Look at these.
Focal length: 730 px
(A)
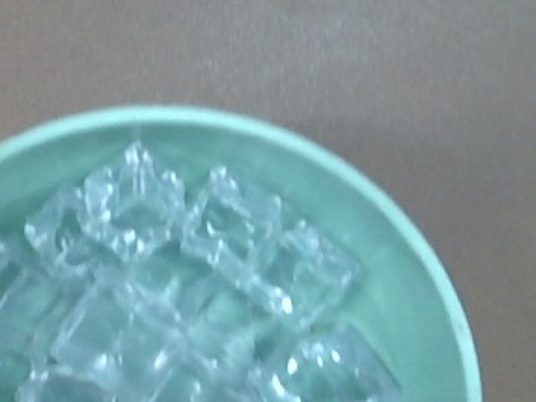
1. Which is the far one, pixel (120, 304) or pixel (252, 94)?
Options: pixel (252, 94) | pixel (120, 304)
pixel (252, 94)
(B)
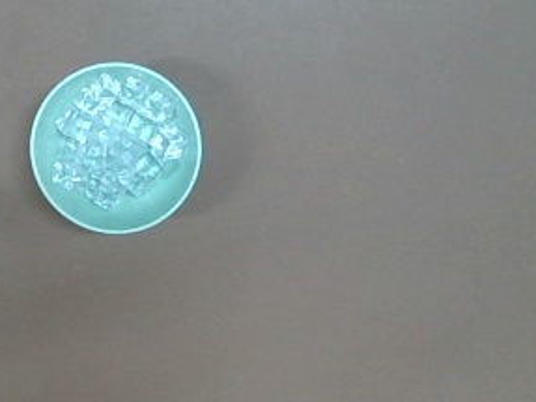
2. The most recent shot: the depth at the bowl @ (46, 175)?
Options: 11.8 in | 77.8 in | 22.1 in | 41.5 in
22.1 in
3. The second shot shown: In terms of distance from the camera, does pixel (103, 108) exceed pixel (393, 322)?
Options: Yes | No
No
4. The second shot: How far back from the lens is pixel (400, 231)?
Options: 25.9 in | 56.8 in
25.9 in
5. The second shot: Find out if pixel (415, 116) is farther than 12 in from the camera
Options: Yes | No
Yes
